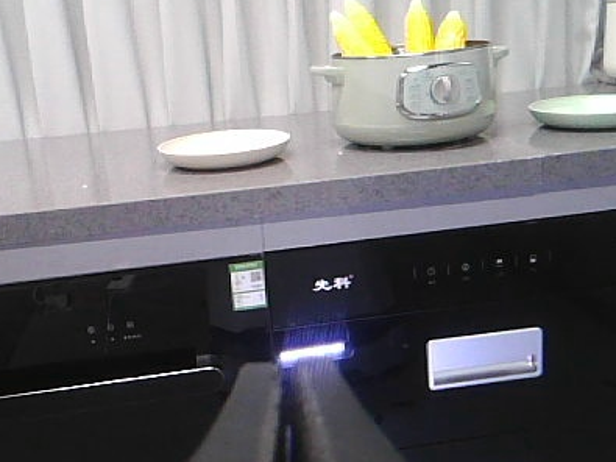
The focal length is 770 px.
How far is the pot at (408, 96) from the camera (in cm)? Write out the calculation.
Real size ≈ 22.6 cm
Endpoints: (333, 104), (493, 88)
Size in the image = √((493 - 333)² + (104 - 88)²) = 161 px
Distance = focal length × real size / size in the image = 770 × 22.6 / 161 = 108.1 cm
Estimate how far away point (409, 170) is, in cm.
97.7
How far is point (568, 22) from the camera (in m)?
1.605
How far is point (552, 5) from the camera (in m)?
1.583
